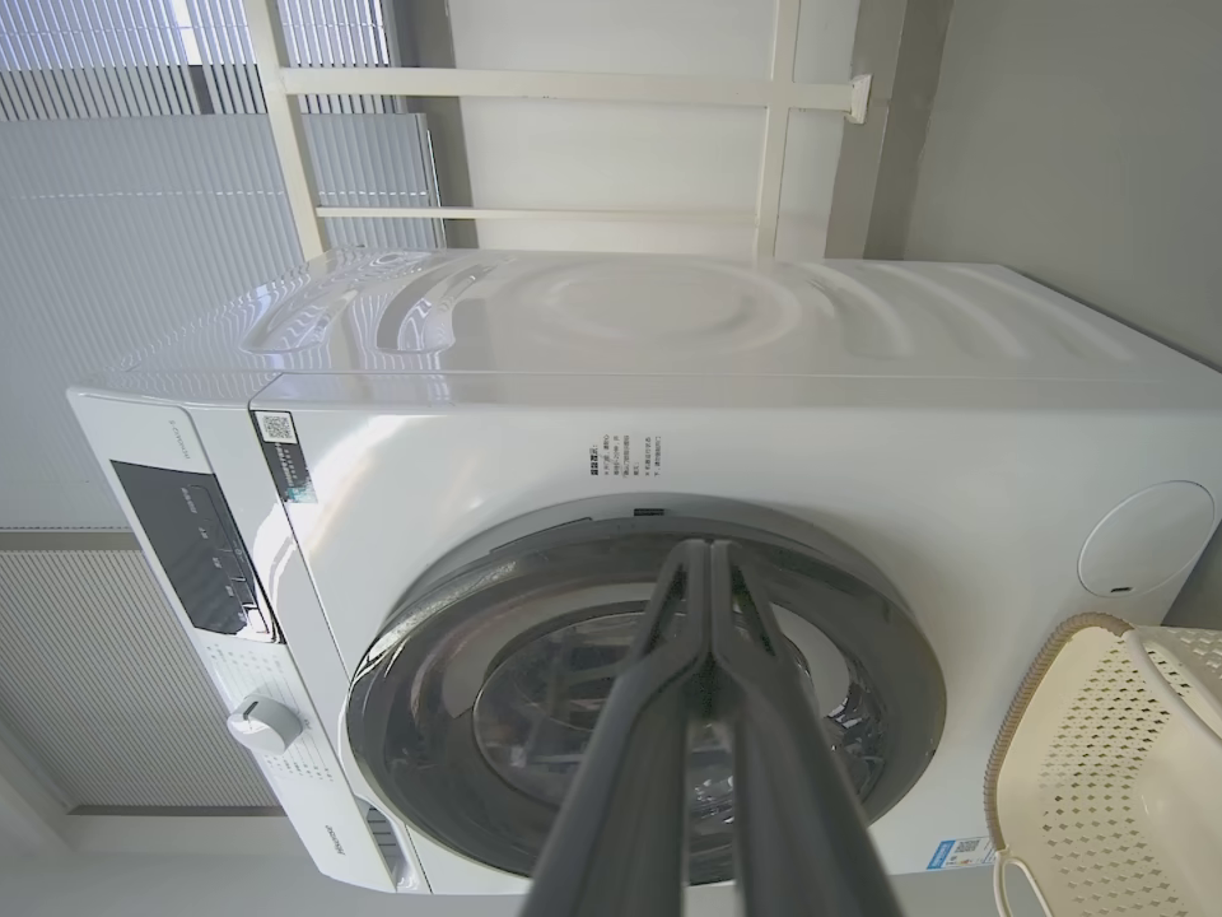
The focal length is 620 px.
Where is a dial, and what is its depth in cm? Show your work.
Position in the image: (264, 724)
Endpoints: (243, 701), (288, 746)
Apparent span = √((288 - 243)² + (746 - 701)²) = 64 px
Real span ≈ 5.2 cm
Depth = focal length · real span / apparent span = 620 · 5.2 / 64 = 50.4 cm
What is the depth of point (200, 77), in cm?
91.9
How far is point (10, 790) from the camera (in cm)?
149.8
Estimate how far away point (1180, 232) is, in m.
0.496
